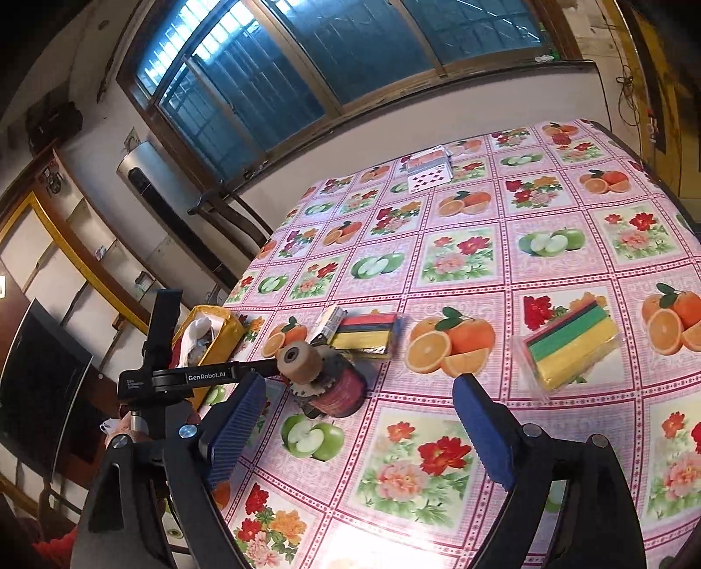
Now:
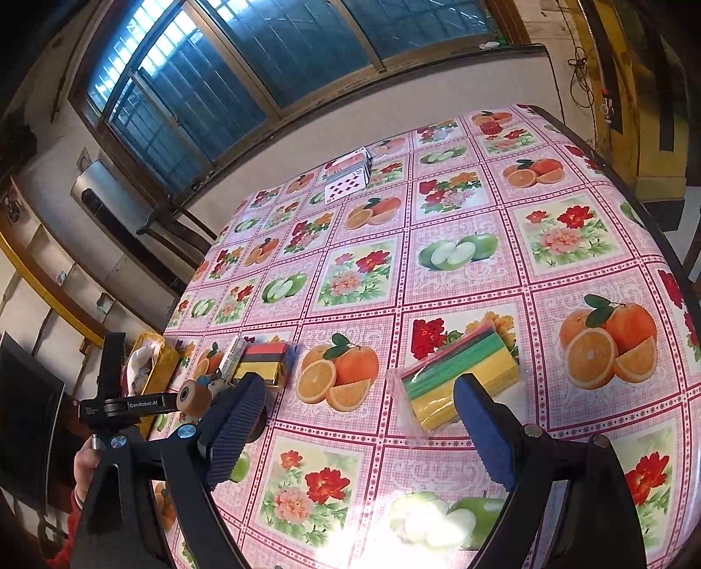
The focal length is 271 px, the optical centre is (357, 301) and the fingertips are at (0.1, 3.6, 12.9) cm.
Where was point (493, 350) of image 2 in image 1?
[596, 321]
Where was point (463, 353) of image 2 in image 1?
[571, 324]
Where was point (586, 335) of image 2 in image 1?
[660, 314]
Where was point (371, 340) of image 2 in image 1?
[484, 313]
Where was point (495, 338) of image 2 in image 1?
[599, 310]
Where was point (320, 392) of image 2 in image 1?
[435, 361]
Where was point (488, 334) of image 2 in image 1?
[590, 309]
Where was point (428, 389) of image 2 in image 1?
[546, 354]
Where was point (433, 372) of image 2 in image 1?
[548, 340]
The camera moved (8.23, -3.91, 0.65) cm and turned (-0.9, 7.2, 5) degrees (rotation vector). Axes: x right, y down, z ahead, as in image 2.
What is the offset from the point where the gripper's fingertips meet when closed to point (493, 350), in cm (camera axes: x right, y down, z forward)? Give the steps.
In image 1: (596, 321)
Lens distortion: too large to triangulate
Estimated depth: about 17.2 cm
Right of the camera: about 9.6 cm
Down from the camera: about 3.5 cm
Offset = (right, down, depth) - fingertips = (9.6, 3.5, 17.2) - (0.1, 3.6, 12.9) = (9.5, -0.1, 4.3) cm
Would closing now pinch that exact spot? no
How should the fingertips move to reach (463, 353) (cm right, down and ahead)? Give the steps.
In image 1: (571, 324)
Lens distortion: too large to triangulate
Estimated depth: about 18.4 cm
Right of the camera: about 7.7 cm
Down from the camera: about 3.8 cm
Offset = (right, down, depth) - fingertips = (7.7, 3.8, 18.4) - (0.1, 3.6, 12.9) = (7.6, 0.2, 5.5) cm
Would closing now pinch that exact spot? no
